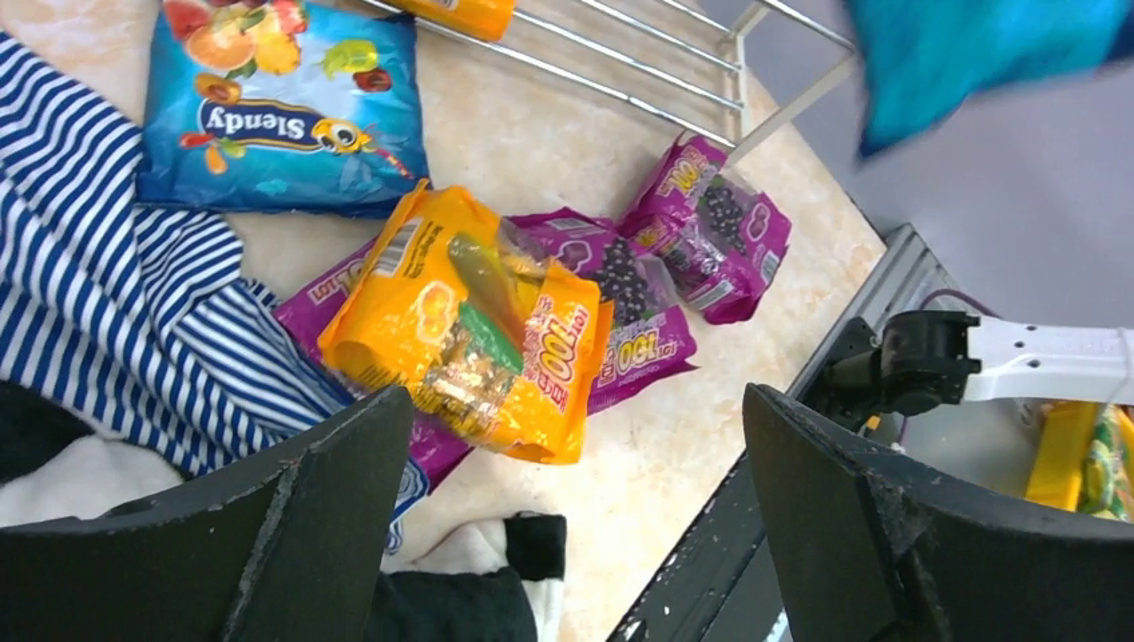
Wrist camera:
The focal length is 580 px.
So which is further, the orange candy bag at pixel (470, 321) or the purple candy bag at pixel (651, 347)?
purple candy bag

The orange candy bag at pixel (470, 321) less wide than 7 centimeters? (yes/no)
No

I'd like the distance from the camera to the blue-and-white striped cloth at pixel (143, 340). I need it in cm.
33.8

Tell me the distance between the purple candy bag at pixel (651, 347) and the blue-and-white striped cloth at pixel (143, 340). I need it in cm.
34.8

